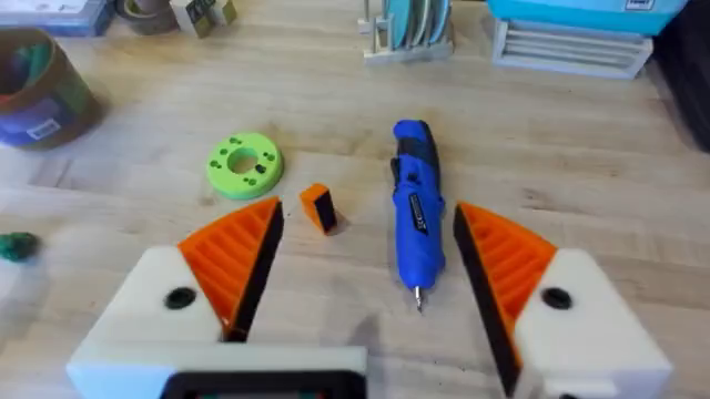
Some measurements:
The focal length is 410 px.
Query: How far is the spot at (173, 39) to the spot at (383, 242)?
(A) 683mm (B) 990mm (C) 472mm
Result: C
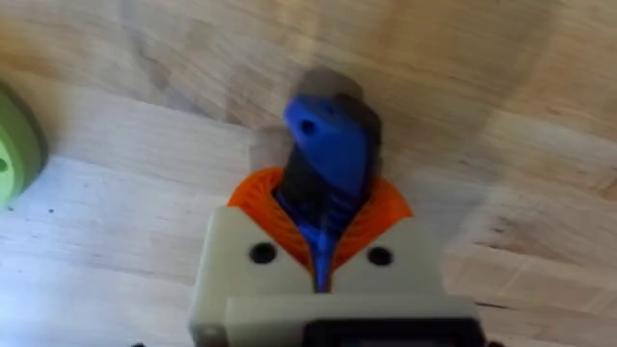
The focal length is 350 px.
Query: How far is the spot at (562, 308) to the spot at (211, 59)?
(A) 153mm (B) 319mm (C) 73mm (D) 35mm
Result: B
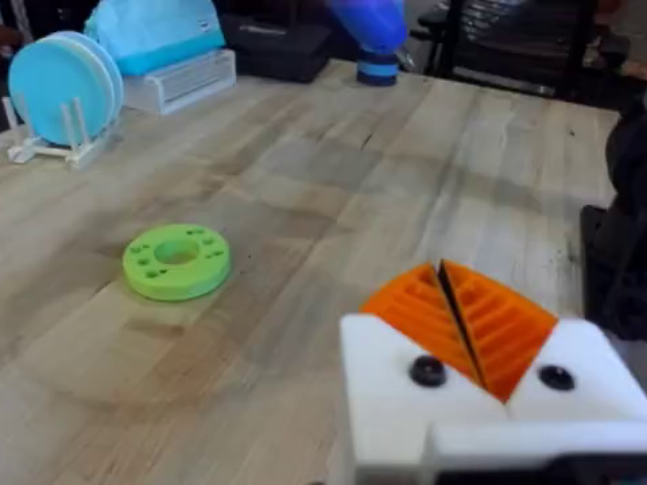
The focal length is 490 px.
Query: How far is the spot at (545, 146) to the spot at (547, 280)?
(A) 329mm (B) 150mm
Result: A
